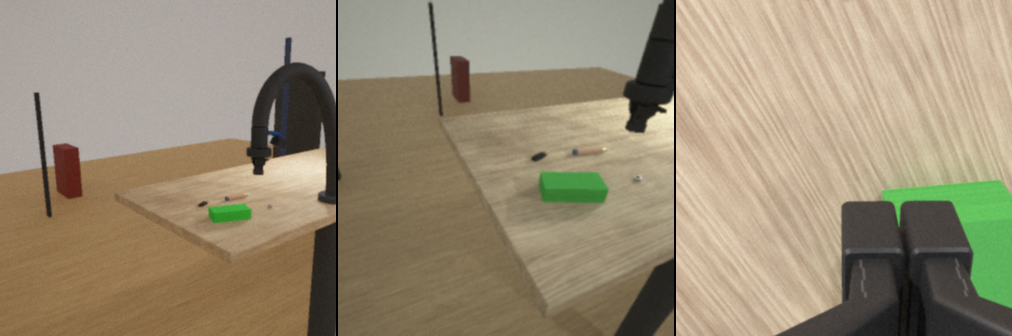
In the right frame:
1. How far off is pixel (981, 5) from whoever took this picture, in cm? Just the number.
18.1
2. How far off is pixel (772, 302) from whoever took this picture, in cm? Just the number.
23.6
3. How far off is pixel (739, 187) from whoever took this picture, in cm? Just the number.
20.7
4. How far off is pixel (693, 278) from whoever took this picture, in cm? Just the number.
22.6
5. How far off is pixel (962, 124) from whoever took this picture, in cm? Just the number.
20.2
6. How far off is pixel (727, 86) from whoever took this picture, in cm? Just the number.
18.7
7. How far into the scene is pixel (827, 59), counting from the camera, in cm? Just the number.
18.5
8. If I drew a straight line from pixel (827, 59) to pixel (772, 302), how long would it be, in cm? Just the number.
11.7
